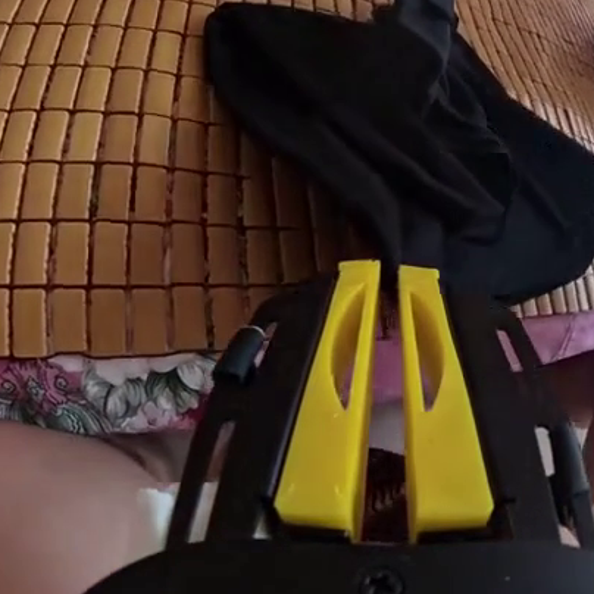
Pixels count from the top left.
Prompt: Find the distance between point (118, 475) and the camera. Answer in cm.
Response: Estimated at 27.0 centimetres.

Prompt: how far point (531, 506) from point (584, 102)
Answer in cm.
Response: 72.1 centimetres

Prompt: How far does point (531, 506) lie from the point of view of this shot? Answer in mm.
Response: Approximately 56 millimetres.

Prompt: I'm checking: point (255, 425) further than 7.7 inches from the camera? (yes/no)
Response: No.

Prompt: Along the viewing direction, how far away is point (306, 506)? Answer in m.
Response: It's roughly 0.065 metres from the lens.

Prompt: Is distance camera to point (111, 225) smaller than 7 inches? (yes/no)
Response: No.

